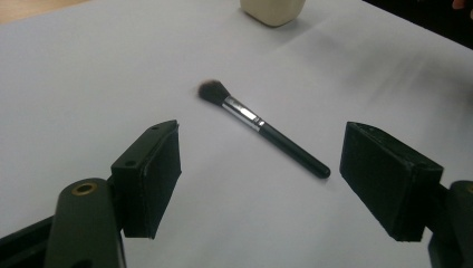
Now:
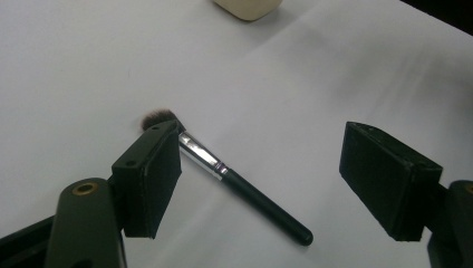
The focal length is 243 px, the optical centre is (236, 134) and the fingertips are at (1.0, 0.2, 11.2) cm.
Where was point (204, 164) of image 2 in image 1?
[246, 119]
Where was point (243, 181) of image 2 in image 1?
[276, 131]
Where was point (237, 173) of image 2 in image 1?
[271, 126]
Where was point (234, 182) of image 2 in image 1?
[269, 132]
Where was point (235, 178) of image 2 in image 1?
[270, 129]
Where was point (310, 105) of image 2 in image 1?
[324, 90]
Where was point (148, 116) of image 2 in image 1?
[204, 83]
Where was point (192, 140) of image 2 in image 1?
[236, 101]
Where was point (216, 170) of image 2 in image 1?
[255, 123]
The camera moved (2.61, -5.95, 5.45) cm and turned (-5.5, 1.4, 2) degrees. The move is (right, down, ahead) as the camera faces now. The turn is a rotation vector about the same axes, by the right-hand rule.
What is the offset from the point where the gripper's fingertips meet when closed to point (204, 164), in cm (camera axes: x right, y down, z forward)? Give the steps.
Match in image 1: (246, 119)
Lens distortion: small
With the camera's turn undone = (246, 119) rotated by (5.5, -1.4, -2) degrees = (239, 95)
Disparity in y = 95 - 164 = -69 px
Pixels from centre = 95 - 134 = -39 px
Depth = (focal length * move down - pixels from centre * move ahead) / disparity = (243 * (-5.95) - (-39) * 5.45) / (-69) = (-1445.85 - (-212.55)) / (-69) = -1233.3 / (-69) = 17.9 cm
Right of the camera = (x - centre x) * depth / focal length = (204 - 236) * 17.9 / 243 = -2.4 cm
Down from the camera = (y - centre y) * depth / focal length = (164 - 134) * 17.9 / 243 = 2.2 cm
Offset = (right, down, depth) - fingertips = (-2.4, 2.2, 17.9) - (1.0, 0.2, 11.2) = (-3.4, 2.0, 6.7) cm
Would the fingertips close on that exact spot? no
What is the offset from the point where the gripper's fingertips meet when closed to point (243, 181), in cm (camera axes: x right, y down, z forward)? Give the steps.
Match in image 1: (276, 131)
Lens distortion: small
With the camera's turn undone = (276, 131) rotated by (5.5, -1.4, -2) degrees = (270, 106)
Disparity in y = 106 - 181 = -75 px
Pixels from centre = 106 - 134 = -28 px
Depth = (focal length * move down - pixels from centre * move ahead) / disparity = (243 * (-5.95) - (-28) * 5.45) / (-75) = (-1445.85 - (-152.6)) / (-75) = -1293.25 / (-75) = 17.2 cm
Right of the camera = (x - centre x) * depth / focal length = (243 - 236) * 17.2 / 243 = 0.5 cm
Down from the camera = (y - centre y) * depth / focal length = (181 - 134) * 17.2 / 243 = 3.3 cm
Offset = (right, down, depth) - fingertips = (0.5, 3.3, 17.2) - (1.0, 0.2, 11.2) = (-0.5, 3.1, 6.0) cm
Would the fingertips close on that exact spot? no
